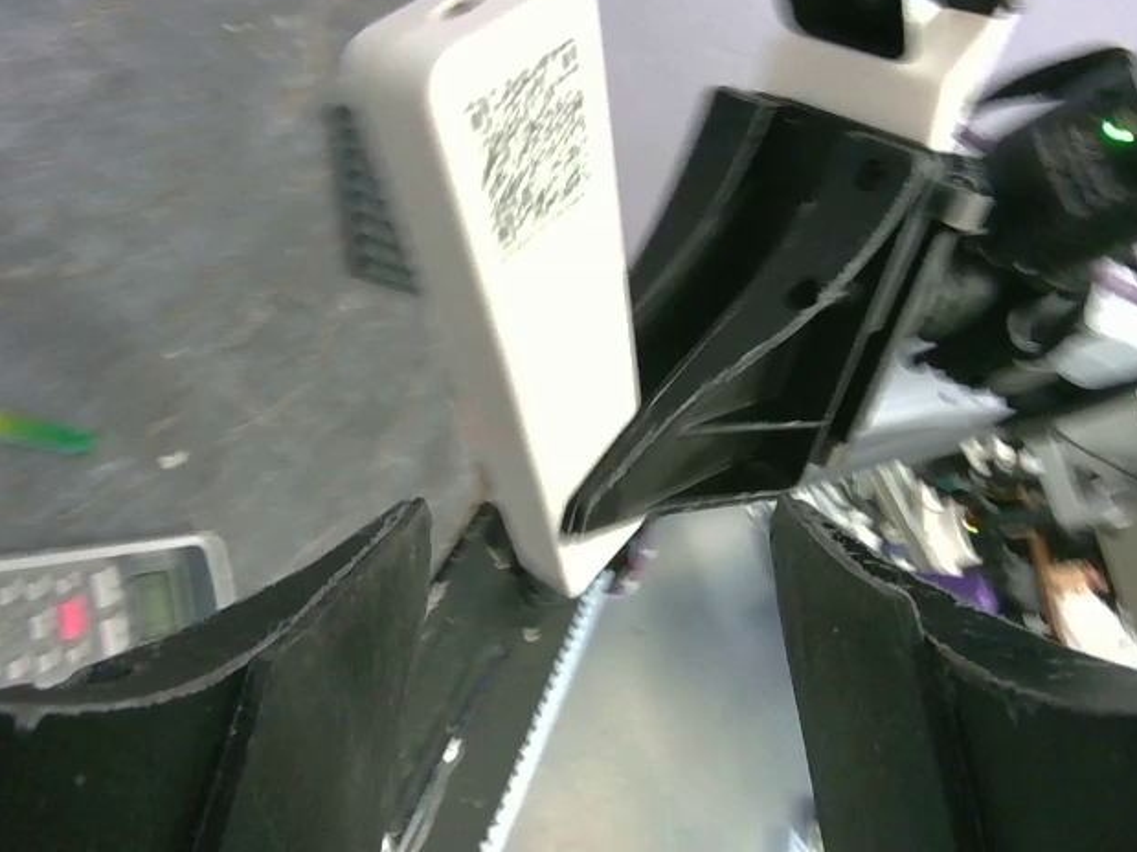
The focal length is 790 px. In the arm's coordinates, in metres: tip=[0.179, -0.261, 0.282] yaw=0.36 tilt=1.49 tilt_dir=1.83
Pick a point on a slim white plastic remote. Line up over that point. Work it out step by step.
Slim white plastic remote: at (472, 72)
Spot straight below the gripper: (22, 710)
Offset right in the picture ≈ -0.066 m (measured parallel to the ground, though from here the point appears right of the landing spot)
Offset up in the picture ≈ 0.032 m
Picture right, in the arm's axes = (cos(yaw), sin(yaw)) = (cos(0.36), sin(0.36)) = (0.936, 0.352)
Picture up, in the arm's axes = (-sin(yaw), cos(yaw)) = (-0.352, 0.936)
Move = offset right × picture right + offset up × picture up = -0.066 × (0.936, 0.352) + 0.032 × (-0.352, 0.936) = (-0.073, 0.007) m
New position = tip + move = (0.179, -0.261) + (-0.073, 0.007) = (0.106, -0.254) m
Distance to move = √((-0.073)² + 0.007²) = 0.073 m
Lined up before the move (within 0.02 m)? 0.073 ≥ 0.02, so no
